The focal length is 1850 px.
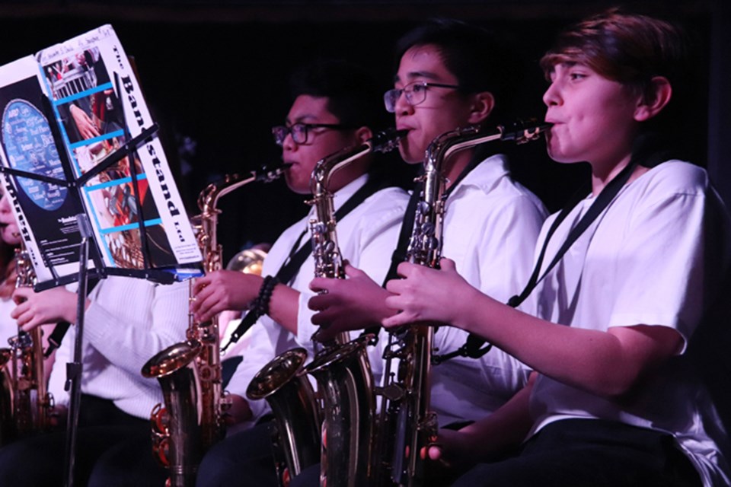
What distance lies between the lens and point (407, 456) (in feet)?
15.0

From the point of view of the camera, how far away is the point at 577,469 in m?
3.68

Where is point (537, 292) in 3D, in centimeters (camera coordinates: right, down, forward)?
(46, 13, 497)

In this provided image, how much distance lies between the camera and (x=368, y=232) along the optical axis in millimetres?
6371

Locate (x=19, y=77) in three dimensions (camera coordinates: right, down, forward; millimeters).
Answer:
(-973, -466, 5199)

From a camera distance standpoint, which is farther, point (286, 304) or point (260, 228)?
point (260, 228)

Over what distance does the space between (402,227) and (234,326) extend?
2897mm

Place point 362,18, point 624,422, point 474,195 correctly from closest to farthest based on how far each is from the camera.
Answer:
point 624,422 < point 474,195 < point 362,18

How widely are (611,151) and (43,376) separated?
11.2 feet

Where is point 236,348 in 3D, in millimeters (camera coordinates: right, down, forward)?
(-609, 494, 8727)

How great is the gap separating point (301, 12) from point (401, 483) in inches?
183

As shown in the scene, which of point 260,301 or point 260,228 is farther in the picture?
point 260,228

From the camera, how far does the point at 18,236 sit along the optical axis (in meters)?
8.03

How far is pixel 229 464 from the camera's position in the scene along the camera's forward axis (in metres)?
5.36

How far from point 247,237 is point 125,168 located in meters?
4.46

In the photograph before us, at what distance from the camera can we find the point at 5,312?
8.10 m

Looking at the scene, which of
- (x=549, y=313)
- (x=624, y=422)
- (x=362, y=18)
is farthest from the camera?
(x=362, y=18)

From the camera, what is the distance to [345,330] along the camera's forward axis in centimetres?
510

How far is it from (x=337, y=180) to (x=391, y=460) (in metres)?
2.35

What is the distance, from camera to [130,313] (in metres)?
7.22

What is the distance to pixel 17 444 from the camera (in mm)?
6305

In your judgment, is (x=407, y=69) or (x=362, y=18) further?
(x=362, y=18)

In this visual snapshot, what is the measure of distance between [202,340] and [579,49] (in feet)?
8.25
